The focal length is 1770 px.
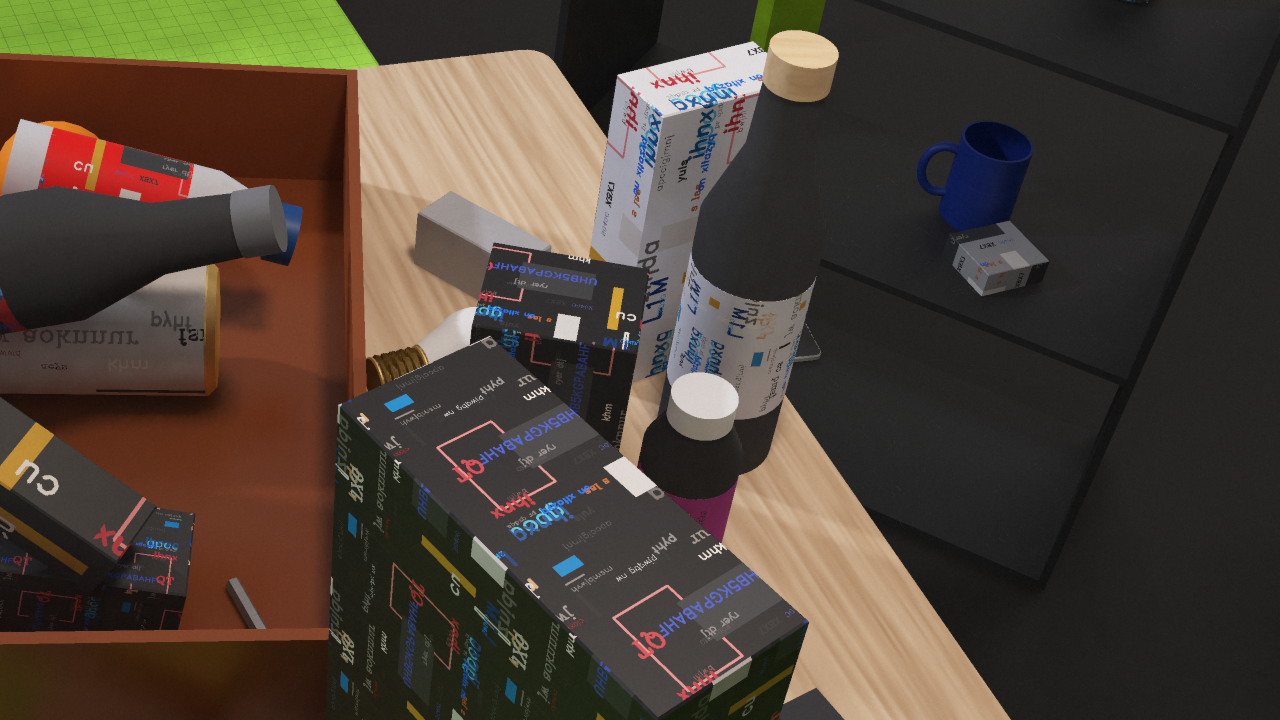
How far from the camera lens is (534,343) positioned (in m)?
0.760

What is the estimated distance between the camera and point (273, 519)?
818mm

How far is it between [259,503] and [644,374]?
8.51 inches

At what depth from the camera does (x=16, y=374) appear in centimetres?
82.1

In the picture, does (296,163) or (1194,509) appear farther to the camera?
(1194,509)

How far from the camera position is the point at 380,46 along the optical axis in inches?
102.76

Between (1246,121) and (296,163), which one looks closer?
(296,163)

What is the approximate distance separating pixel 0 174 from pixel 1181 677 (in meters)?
1.426

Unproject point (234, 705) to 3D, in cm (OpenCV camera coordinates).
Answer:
(-16.0, 13.7, 70.0)

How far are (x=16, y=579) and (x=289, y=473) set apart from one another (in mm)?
164

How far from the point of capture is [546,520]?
20.98 inches

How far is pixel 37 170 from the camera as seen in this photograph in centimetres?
81.5

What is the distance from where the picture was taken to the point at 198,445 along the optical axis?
33.30 inches

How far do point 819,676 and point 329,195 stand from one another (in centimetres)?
40.7

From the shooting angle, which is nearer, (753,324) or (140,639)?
(140,639)

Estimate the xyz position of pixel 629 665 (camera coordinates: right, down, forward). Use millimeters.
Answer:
(-3, 86, 496)

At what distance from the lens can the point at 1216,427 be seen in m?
2.230
